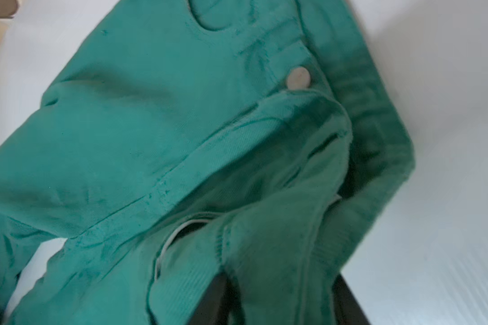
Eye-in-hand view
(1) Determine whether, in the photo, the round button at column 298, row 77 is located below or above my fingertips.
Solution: above
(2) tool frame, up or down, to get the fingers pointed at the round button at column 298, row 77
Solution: up
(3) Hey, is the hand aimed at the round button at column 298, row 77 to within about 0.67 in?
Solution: no
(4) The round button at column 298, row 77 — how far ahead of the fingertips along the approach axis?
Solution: about 119 mm
